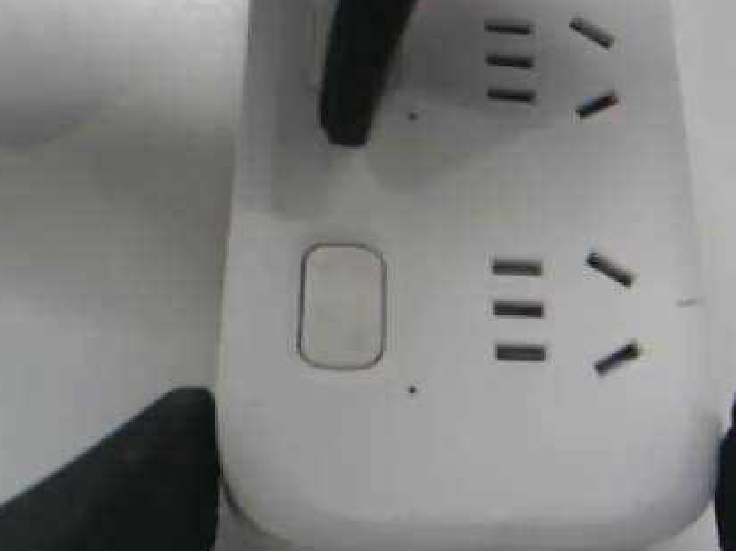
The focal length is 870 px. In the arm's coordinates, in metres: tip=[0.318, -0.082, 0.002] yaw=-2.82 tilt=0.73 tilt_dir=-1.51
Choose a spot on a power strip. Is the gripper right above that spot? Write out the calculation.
Power strip: at (454, 436)
Spot straight below the gripper: (479, 487)
Gap right in the image ≈ -0.006 m
Gap up in the image ≈ 0.005 m
Image right, in the arm's axes = (cos(yaw), sin(yaw)) = (cos(-2.82), sin(-2.82)) = (-0.949, -0.316)
Image up, in the arm's axes = (-sin(yaw), cos(yaw)) = (0.316, -0.949)
Move = gap right * image right + gap up * image up = -0.006 * (-0.949, -0.316) + 0.005 * (0.316, -0.949) = (0.007, -0.003) m
New position = tip + move = (0.318, -0.082) + (0.007, -0.003) = (0.325, -0.085) m
Length of the move = sqrt(0.007^2 + (-0.003)^2) = 0.008 m
Lined up (within 0.02 m)? 0.008 < 0.02, so yes
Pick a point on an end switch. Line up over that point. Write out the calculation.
End switch: at (341, 307)
Spot straight below the gripper: (479, 487)
Gap right in the image ≈ -0.021 m
Gap up in the image ≈ 0.022 m
Image right, in the arm's axes = (cos(yaw), sin(yaw)) = (cos(-2.82), sin(-2.82)) = (-0.949, -0.316)
Image up, in the arm's axes = (-sin(yaw), cos(yaw)) = (0.316, -0.949)
Move = gap right * image right + gap up * image up = -0.021 * (-0.949, -0.316) + 0.022 * (0.316, -0.949) = (0.027, -0.014) m
New position = tip + move = (0.318, -0.082) + (0.027, -0.014) = (0.345, -0.096) m
Length of the move = sqrt(0.027^2 + (-0.014)^2) = 0.030 m
Lined up already (within 0.02 m)? 0.030 >= 0.02, so no
